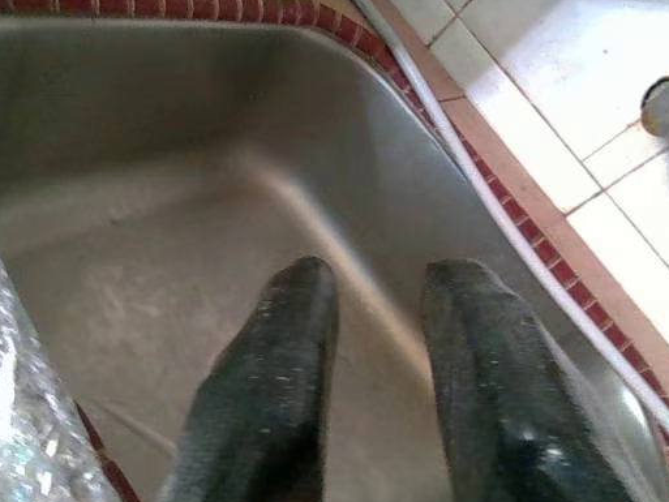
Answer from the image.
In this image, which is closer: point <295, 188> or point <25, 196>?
Point <25, 196> is nearer the lens.

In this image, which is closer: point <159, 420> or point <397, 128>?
Point <159, 420> is nearer the lens.

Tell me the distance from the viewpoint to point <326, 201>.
Approximately 0.442 metres.

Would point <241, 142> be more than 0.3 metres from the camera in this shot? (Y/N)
Y

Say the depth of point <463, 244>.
It's roughly 0.390 metres from the lens.

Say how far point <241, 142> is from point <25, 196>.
It comes to 0.163 metres.

